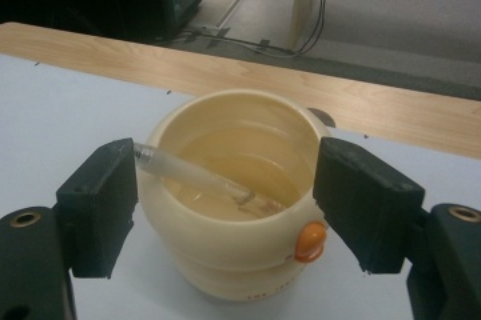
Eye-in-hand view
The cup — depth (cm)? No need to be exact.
About 12cm
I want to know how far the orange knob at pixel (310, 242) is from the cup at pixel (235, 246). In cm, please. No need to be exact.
About 3cm
